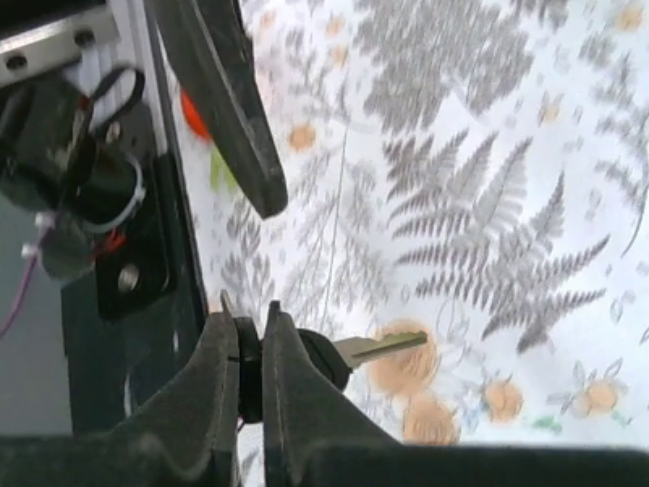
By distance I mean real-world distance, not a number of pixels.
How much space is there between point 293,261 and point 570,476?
37.5cm

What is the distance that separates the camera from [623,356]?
0.996ft

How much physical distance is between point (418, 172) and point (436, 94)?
0.179 ft

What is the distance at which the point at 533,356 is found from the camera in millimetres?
321

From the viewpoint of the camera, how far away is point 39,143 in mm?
389

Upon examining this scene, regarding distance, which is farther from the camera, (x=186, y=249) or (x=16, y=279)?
(x=16, y=279)

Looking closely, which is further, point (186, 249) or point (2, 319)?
point (2, 319)

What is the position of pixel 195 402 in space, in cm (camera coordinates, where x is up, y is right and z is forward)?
(-2.3, -1.9, 9.0)

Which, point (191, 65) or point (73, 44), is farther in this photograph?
point (73, 44)

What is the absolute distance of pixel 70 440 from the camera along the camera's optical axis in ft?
0.111

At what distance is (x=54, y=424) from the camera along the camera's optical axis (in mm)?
453

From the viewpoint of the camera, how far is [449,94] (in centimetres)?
40.3

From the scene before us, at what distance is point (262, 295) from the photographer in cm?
41.0

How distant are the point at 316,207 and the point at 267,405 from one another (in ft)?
1.077

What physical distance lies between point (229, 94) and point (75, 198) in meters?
0.358

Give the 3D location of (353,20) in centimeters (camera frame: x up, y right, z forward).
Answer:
(16.2, 2.0, 46.6)

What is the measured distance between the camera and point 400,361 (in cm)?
35.0
